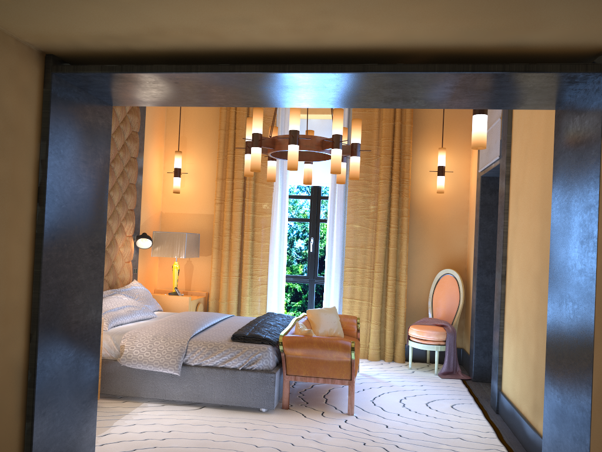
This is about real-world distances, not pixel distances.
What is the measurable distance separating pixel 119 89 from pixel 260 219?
387 cm

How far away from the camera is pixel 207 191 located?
6.76 meters

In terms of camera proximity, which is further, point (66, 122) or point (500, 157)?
point (500, 157)

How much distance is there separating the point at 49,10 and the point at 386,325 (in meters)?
5.04

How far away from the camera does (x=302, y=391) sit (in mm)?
4782

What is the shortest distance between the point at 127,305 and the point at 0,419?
2.72 metres

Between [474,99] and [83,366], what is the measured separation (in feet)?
8.15

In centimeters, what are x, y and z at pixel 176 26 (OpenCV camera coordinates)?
(-50, -84, 208)

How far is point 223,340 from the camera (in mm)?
4285

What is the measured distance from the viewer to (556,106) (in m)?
2.64

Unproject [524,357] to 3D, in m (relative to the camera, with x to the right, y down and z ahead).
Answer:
(1.63, 0.88, 3.81)

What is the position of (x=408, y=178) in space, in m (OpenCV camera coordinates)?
(1.29, -0.69, 6.21)

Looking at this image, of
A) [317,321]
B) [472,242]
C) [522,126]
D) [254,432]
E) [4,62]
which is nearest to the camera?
[4,62]

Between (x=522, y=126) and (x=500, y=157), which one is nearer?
(x=522, y=126)

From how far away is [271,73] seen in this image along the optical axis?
91.7 inches

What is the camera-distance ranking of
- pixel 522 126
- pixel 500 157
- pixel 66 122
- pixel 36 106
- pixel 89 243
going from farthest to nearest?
1. pixel 500 157
2. pixel 522 126
3. pixel 89 243
4. pixel 66 122
5. pixel 36 106

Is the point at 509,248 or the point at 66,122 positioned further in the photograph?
the point at 509,248

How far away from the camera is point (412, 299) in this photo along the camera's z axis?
251 inches

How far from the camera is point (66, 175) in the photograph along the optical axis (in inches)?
103

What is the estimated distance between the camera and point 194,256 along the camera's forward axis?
6381 millimetres

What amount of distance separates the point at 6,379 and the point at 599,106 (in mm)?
2796

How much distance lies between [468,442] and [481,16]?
2.94m

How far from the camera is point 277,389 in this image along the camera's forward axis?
13.8ft
